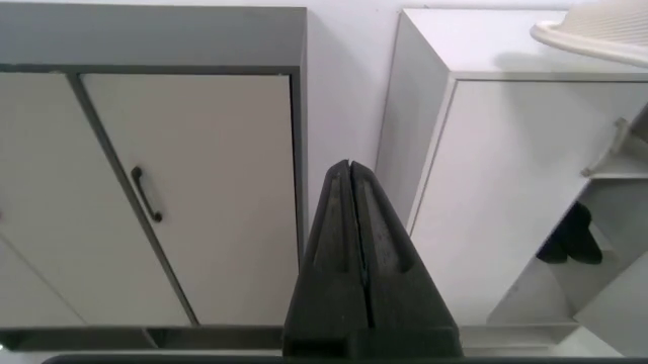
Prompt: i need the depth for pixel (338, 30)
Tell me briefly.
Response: Somewhere near 68 cm.

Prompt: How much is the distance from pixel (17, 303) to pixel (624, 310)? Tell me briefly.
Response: Straight line: 145 cm.

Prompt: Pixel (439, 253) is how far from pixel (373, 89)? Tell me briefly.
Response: approx 38 cm

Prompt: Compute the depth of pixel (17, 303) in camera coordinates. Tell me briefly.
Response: 82 cm from the camera.

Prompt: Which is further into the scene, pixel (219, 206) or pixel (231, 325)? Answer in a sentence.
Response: It's pixel (231, 325).

